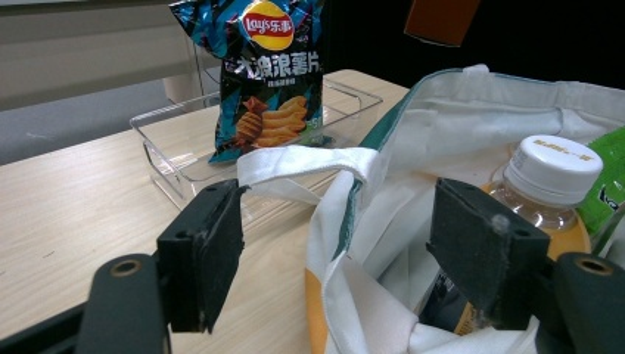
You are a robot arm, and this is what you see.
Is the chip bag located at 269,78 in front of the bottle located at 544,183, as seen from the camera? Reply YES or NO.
NO.
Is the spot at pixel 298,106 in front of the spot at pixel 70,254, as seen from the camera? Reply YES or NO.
NO.
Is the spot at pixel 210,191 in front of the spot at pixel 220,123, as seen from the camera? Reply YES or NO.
YES.
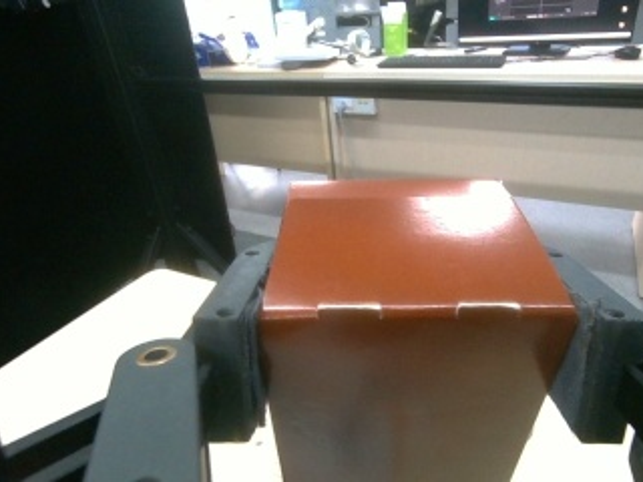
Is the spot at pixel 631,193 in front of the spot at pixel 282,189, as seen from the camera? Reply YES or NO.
YES.
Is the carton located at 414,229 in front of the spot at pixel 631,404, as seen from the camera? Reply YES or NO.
NO.
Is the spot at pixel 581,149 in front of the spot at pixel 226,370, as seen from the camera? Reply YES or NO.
NO.
